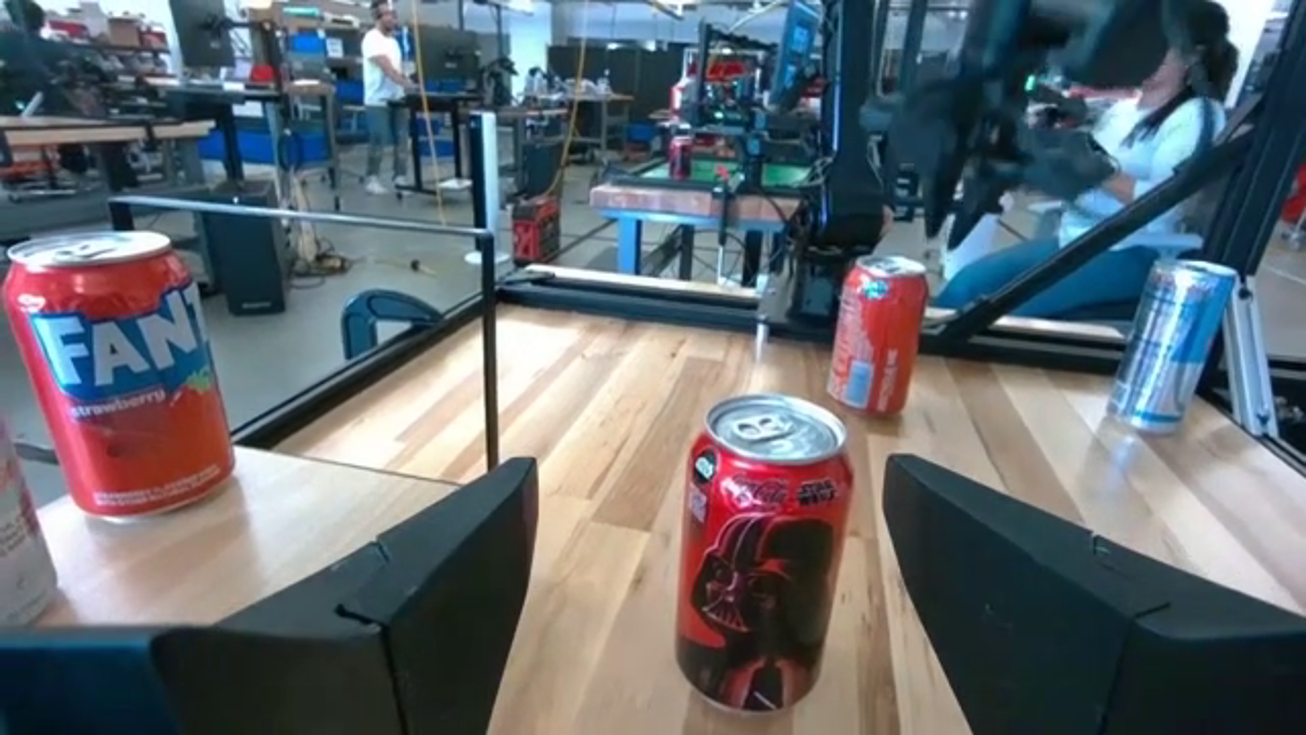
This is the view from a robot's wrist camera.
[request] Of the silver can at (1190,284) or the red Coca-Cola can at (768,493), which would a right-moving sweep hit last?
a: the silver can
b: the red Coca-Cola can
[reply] a
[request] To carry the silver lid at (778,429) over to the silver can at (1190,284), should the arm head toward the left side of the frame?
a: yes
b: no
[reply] b
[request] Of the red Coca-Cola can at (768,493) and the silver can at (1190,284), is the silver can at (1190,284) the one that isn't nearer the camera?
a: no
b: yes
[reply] b
